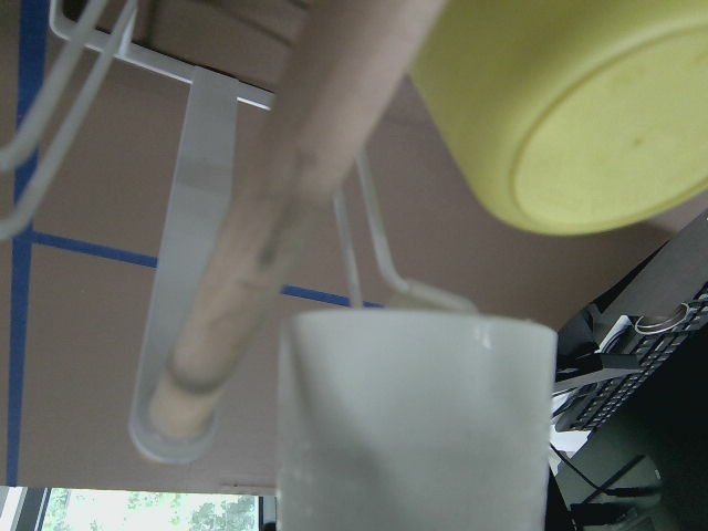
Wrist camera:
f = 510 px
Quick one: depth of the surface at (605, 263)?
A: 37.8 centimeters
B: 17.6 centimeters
A: 37.8 centimeters
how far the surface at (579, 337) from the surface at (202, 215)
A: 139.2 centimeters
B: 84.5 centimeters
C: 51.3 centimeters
C: 51.3 centimeters
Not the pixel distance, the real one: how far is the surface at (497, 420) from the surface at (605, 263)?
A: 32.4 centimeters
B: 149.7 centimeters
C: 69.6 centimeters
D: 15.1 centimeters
A: 32.4 centimeters
